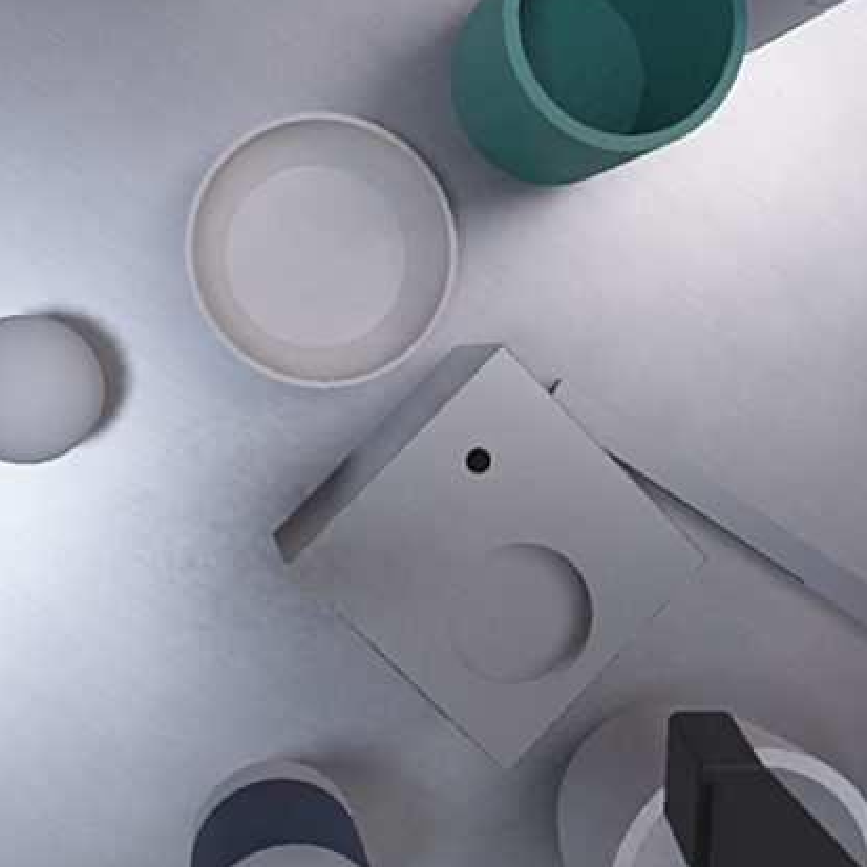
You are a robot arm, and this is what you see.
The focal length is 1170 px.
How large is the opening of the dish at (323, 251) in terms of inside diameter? 71 millimetres.
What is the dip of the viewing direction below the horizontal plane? 78 deg.
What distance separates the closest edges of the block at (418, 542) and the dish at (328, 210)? 10 millimetres.
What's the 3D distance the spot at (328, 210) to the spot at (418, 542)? 104 millimetres.
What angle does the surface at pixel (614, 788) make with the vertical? 2 deg.
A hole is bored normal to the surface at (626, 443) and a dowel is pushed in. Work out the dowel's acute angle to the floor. 89 deg.
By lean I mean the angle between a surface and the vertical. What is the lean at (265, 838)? 0 deg.
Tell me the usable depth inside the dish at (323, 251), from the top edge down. 18 millimetres.
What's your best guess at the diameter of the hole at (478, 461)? 7 millimetres.
